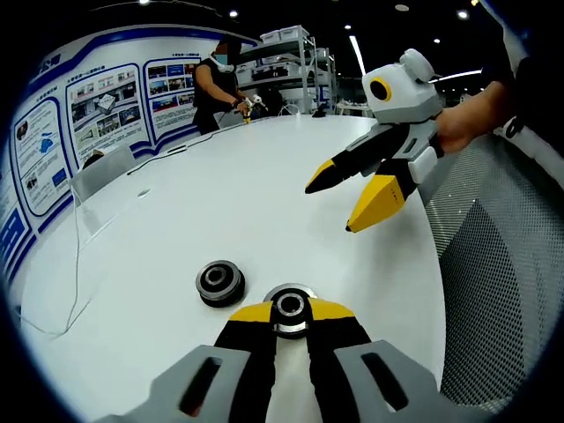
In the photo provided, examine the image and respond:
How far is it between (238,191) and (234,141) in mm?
492

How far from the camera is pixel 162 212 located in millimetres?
288

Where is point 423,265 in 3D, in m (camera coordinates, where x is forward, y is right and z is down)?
(0.151, 0.141, 0.051)

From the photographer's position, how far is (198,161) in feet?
1.740

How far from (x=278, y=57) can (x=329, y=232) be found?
13.375ft

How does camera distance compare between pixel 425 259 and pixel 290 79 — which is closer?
pixel 425 259

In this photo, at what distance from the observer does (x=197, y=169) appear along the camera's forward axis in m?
0.459

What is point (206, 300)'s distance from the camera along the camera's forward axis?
0.136 m

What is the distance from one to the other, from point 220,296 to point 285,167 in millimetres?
311

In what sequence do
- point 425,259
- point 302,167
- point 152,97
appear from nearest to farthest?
point 425,259 < point 302,167 < point 152,97

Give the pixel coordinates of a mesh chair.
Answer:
(493, 292)

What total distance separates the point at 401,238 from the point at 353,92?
20.868ft

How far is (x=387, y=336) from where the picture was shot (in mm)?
105

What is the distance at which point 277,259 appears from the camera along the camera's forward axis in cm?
18.5

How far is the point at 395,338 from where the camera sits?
0.102 metres

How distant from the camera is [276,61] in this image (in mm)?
2778

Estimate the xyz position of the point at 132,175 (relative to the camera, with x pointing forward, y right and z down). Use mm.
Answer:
(589, -675, -176)

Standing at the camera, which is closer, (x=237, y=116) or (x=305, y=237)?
(x=305, y=237)
